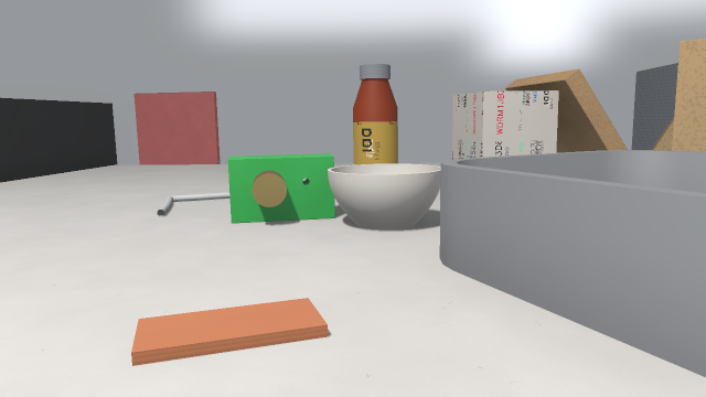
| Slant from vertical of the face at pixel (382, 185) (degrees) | 9 |
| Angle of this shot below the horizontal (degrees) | 9 |
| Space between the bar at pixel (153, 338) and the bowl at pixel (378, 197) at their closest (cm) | 14.9 |
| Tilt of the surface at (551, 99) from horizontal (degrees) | 90 |
